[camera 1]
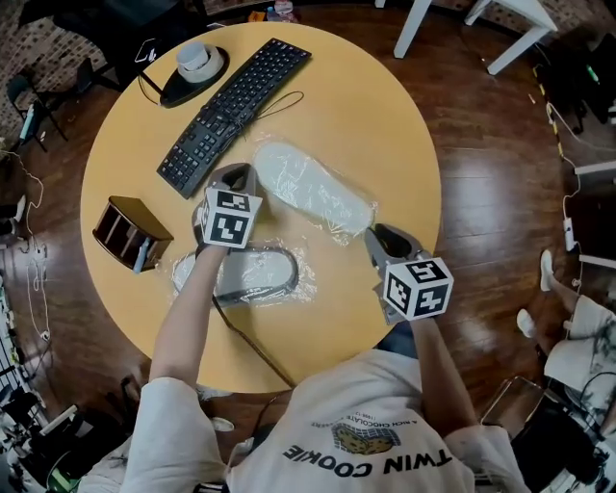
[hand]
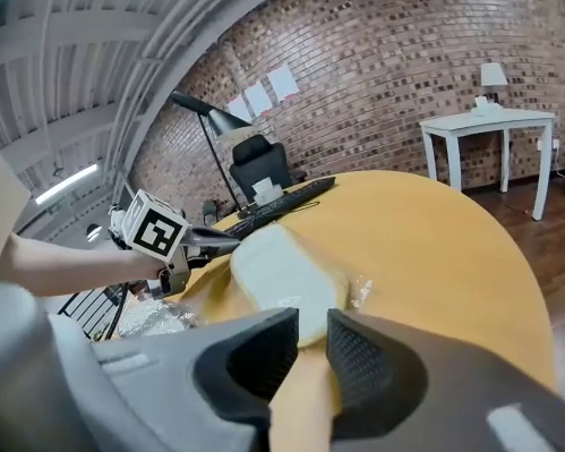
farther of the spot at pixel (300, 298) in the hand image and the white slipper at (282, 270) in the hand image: the white slipper at (282, 270) in the hand image
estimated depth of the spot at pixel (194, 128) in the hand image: 199.4 cm
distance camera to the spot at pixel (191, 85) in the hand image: 167.0 cm
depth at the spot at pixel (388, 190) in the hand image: 29.7 cm
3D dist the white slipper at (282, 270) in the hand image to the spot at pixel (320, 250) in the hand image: 7.6 cm
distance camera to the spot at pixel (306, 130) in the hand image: 145.3 cm
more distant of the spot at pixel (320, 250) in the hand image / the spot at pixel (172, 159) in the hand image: the spot at pixel (172, 159) in the hand image
